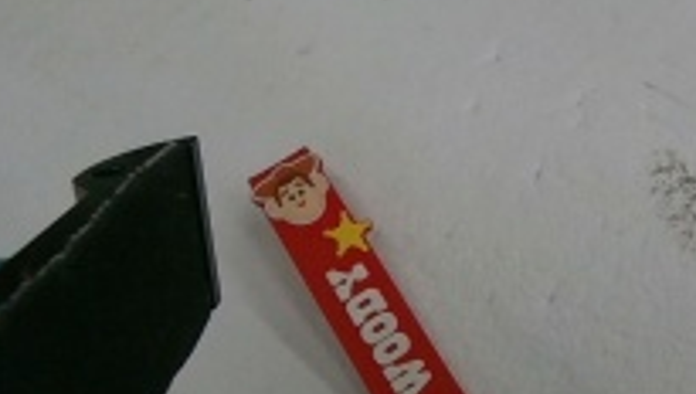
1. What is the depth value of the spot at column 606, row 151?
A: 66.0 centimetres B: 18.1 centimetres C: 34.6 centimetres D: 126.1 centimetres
B
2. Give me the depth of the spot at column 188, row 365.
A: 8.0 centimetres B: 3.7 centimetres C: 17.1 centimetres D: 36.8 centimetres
C
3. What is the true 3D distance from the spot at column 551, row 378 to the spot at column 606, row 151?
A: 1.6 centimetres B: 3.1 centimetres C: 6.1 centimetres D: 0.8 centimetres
C
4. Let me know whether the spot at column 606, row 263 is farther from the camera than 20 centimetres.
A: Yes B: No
B
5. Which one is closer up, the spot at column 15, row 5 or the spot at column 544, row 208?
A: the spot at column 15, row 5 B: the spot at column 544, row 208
B
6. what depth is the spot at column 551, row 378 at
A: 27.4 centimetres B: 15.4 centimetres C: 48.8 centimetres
B
